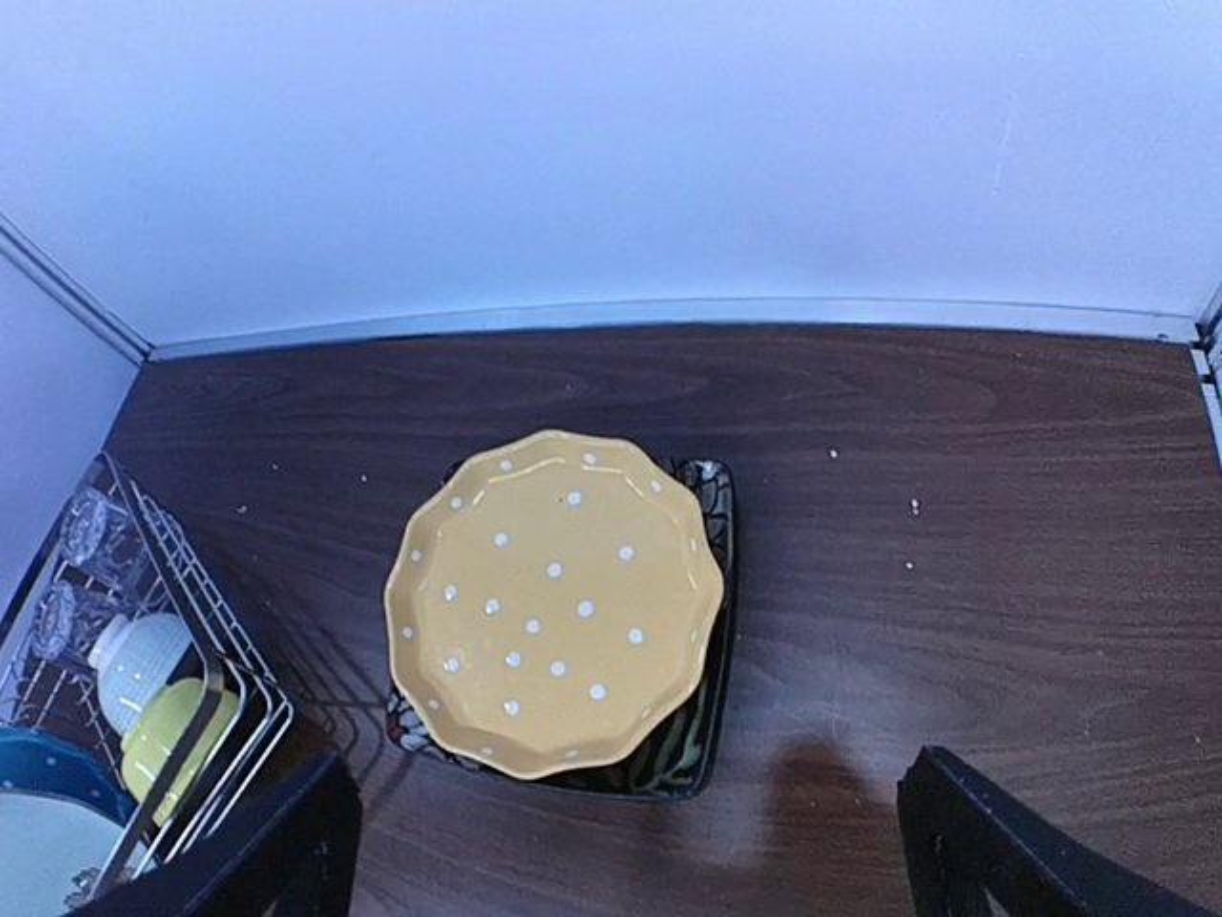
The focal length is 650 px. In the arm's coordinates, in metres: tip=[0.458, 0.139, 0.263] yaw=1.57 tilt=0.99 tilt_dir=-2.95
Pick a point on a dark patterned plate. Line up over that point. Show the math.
Dark patterned plate: pixel (669, 765)
Going straight down, the gripper lands at: (771, 801)
Offset right in the picture: about -0.046 m
Offset up in the picture: about 0.022 m
Picture right, in the arm's axes = (cos(yaw), sin(yaw)) = (cos(1.57), sin(1.57)) = (0.001, 1.000)
Picture up, in the arm's axes = (-sin(yaw), cos(yaw)) = (-1.000, 0.001)
Move = offset right * picture right + offset up * picture up = -0.046 * (0.001, 1.000) + 0.022 * (-1.000, 0.001) = (-0.022, -0.046) m
Target = tip + move = (0.458, 0.139) + (-0.022, -0.046) = (0.436, 0.093) m
Length of the move = sqrt((-0.022)^2 + (-0.046)^2) = 0.051 m
Already lined up (within 0.02 m)? 0.051 >= 0.02, so no
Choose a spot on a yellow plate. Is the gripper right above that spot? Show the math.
Yellow plate: pixel (554, 587)
Going straight down, the gripper lands at: (771, 801)
Offset right in the picture: about -0.106 m
Offset up in the picture: about 0.122 m
Picture right, in the arm's axes = (cos(yaw), sin(yaw)) = (cos(1.57), sin(1.57)) = (0.001, 1.000)
Picture up, in the arm's axes = (-sin(yaw), cos(yaw)) = (-1.000, 0.001)
Move = offset right * picture right + offset up * picture up = -0.106 * (0.001, 1.000) + 0.122 * (-1.000, 0.001) = (-0.122, -0.106) m
Target = tip + move = (0.458, 0.139) + (-0.122, -0.106) = (0.336, 0.033) m
Length of the move = sqrt((-0.122)^2 + (-0.106)^2) = 0.162 m
Lined up (within 0.02 m)? 0.162 >= 0.02, so no
